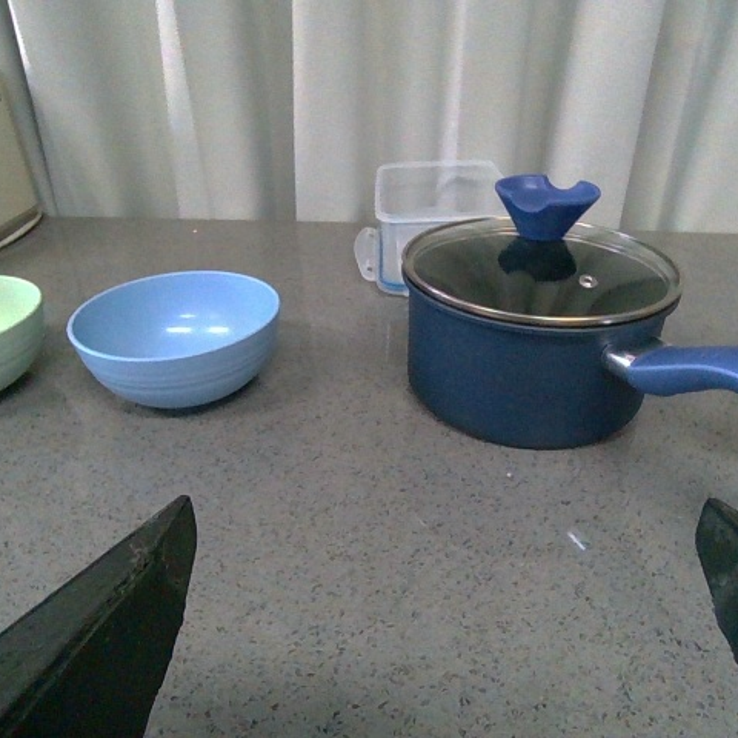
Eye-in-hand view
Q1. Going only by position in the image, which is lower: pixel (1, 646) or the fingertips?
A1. pixel (1, 646)

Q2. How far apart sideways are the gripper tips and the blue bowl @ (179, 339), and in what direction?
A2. 161 millimeters left

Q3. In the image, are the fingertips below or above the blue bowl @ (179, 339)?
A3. below

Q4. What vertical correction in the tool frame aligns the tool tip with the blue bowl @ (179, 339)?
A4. 134 millimeters down

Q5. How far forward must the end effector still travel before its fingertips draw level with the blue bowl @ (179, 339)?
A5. around 332 millimeters

